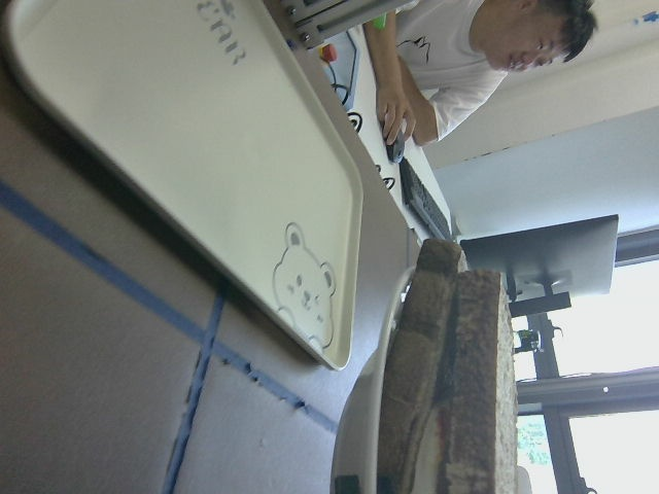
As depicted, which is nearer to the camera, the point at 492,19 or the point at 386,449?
the point at 386,449

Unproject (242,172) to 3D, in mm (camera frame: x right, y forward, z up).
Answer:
(-70, 382, 62)

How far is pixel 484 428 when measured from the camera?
14.5cm

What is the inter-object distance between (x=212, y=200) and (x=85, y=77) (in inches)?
4.35

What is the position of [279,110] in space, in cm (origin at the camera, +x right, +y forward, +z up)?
(-4.9, 46.7, 13.6)

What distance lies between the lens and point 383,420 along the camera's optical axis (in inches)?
5.98

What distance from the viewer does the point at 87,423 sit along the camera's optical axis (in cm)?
22.3

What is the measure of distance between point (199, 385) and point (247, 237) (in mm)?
121

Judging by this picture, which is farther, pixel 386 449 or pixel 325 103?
pixel 325 103

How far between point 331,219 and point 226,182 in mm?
181

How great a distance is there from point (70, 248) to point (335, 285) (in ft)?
0.967

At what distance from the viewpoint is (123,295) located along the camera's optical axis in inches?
10.09

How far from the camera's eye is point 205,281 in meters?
0.318

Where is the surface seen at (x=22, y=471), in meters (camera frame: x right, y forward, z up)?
(-0.125, 0.193, -0.090)

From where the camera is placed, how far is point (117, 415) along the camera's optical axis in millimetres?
239

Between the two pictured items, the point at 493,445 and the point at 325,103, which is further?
the point at 325,103

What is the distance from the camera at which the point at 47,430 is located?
8.13 inches

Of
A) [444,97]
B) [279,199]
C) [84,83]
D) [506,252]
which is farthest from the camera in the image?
[444,97]

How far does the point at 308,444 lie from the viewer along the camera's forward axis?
0.391 meters

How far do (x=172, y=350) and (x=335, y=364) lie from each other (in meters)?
0.192

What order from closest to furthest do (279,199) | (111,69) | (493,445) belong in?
(493,445), (111,69), (279,199)

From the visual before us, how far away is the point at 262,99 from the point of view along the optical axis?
43.9cm

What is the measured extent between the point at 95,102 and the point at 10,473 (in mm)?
186
